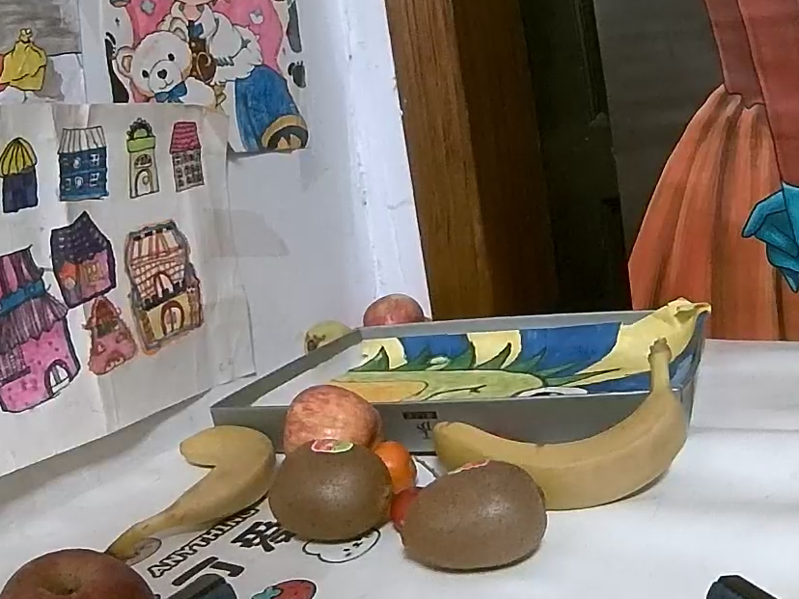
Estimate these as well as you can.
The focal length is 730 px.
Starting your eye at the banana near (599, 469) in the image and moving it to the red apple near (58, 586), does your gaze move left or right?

left

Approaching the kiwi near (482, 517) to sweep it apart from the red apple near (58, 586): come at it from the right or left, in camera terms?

left

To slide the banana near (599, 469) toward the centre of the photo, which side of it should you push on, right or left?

right

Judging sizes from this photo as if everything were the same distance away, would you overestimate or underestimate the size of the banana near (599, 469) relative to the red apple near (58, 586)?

underestimate

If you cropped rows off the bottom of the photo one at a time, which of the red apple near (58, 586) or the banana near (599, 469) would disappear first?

the red apple

